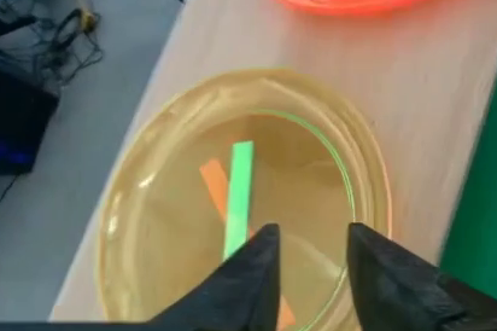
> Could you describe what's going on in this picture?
A gripper with two dark fingers is hovering over a round, see-through amber dish on a pale wooden surface. A green strip and an orange strip lie crossed in the dish, and part of a bright orange-red object shows at the top edge. Off to the left is a grey floor with some dark cables and a black object.
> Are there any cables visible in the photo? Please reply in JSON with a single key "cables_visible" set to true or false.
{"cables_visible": true}
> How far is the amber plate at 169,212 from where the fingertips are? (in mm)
116
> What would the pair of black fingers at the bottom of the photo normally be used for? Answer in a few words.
Gripping and picking things up
